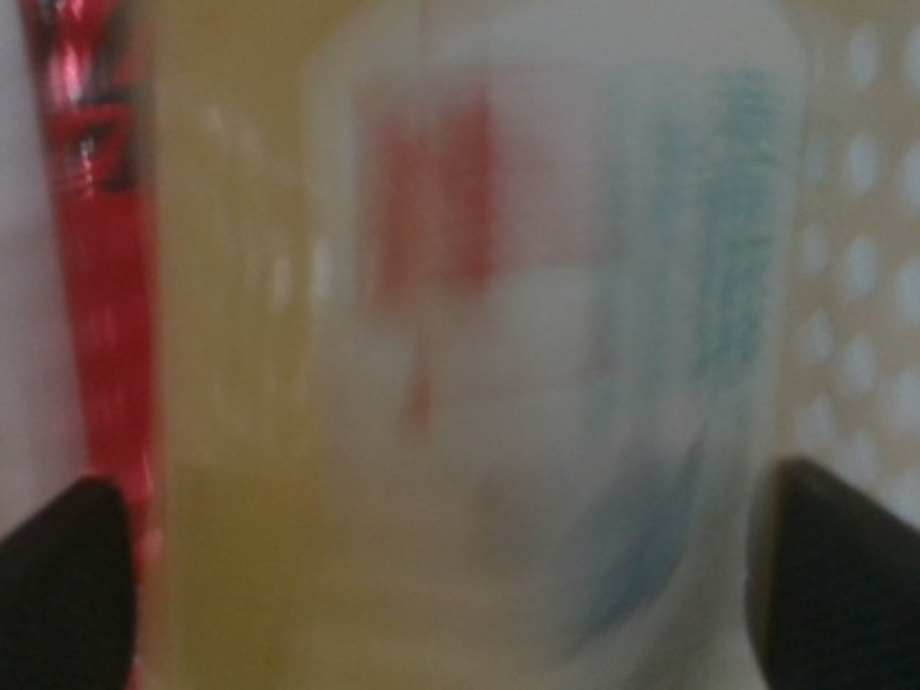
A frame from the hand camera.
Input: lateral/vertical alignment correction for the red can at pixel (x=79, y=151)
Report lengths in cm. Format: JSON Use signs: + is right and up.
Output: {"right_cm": -6.8, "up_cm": 2.1}
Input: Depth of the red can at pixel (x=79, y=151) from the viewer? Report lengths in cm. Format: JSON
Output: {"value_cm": 20.0}
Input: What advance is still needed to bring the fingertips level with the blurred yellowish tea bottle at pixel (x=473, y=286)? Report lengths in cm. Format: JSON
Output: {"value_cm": 9.0}
